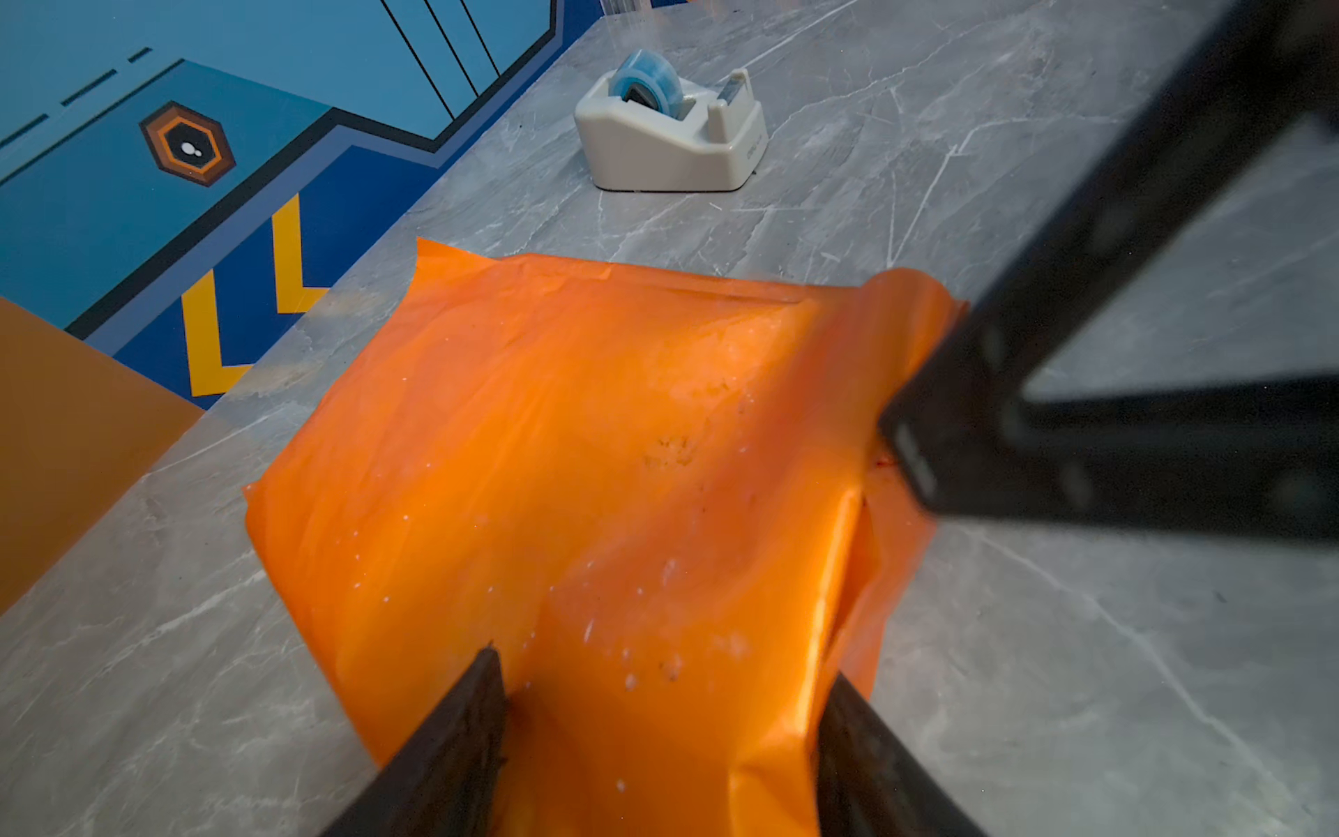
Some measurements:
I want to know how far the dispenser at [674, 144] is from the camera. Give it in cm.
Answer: 28.2 centimetres
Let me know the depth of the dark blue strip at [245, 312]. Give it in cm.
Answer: 37.1 centimetres
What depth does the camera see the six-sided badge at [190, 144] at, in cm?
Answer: 32.4 centimetres
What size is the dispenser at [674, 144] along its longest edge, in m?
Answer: 0.120 metres
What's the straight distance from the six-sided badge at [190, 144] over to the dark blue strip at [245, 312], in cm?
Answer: 11.0 centimetres
